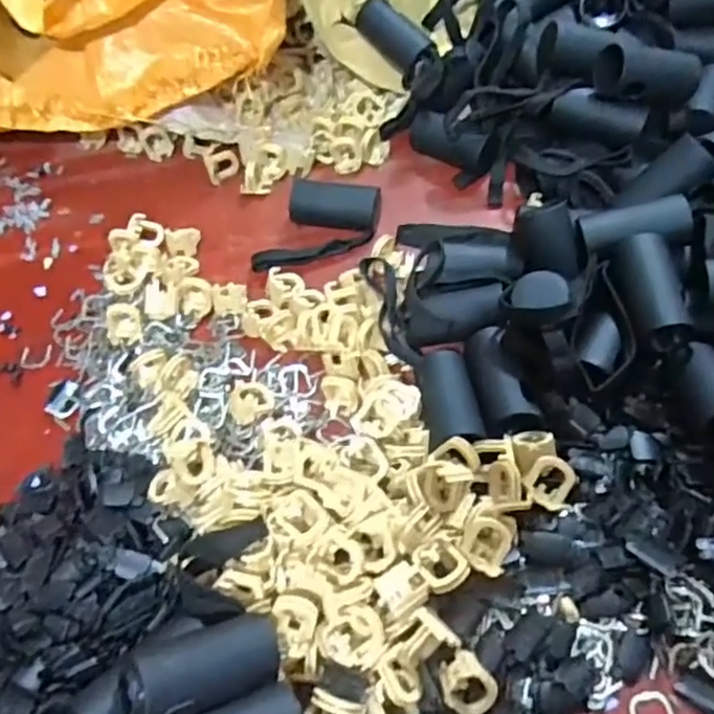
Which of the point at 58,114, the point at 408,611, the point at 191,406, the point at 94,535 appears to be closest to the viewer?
the point at 408,611

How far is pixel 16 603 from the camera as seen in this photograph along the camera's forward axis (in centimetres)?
33.7

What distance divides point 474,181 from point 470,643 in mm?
314

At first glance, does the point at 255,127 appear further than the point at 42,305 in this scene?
Yes

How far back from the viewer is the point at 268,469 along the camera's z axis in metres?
0.375

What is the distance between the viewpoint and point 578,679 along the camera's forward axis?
313mm

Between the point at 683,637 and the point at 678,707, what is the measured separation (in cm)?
3.0

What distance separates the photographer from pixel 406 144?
0.516 m

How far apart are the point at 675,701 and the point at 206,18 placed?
0.520 m

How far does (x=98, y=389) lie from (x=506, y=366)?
0.817ft

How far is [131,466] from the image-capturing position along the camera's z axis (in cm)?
38.6

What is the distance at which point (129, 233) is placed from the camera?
481 millimetres

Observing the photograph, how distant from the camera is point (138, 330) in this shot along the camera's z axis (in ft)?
1.433

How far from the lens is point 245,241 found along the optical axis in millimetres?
481

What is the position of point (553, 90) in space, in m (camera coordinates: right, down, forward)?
(0.130, -0.177, 0.446)

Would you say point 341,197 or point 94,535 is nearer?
point 94,535

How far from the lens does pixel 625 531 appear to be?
341mm

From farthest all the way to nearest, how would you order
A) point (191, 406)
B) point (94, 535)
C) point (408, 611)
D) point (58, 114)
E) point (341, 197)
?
point (58, 114) → point (341, 197) → point (191, 406) → point (94, 535) → point (408, 611)

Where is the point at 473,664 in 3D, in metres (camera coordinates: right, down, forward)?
(0.052, 0.138, 0.309)

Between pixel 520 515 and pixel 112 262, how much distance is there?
1.042 feet

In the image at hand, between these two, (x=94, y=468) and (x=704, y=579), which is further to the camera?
(x=94, y=468)

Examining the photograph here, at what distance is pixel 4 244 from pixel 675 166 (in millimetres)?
468

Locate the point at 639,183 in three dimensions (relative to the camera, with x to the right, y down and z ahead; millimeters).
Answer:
(176, -108, 422)
